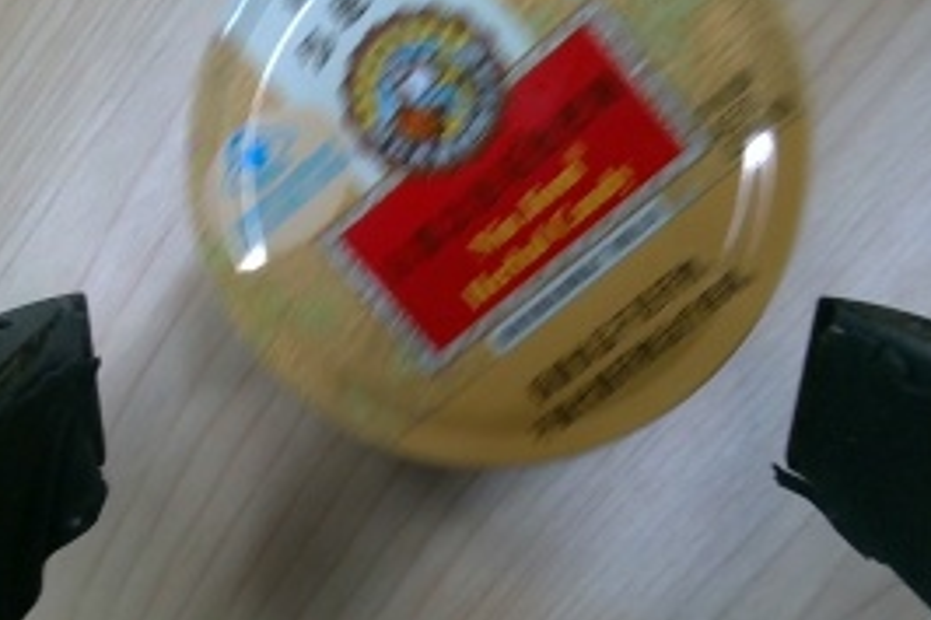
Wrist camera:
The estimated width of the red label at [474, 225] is 1.4 centimeters.
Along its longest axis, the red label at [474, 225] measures 3.5 centimeters.
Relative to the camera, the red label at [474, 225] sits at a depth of 8.4 centimeters.
